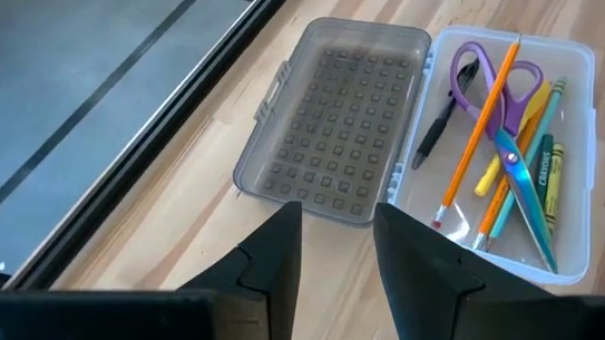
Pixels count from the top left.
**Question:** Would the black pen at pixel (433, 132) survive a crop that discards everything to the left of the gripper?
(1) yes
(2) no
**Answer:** 1

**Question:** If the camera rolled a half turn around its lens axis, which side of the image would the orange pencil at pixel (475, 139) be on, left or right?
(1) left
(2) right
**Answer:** 1

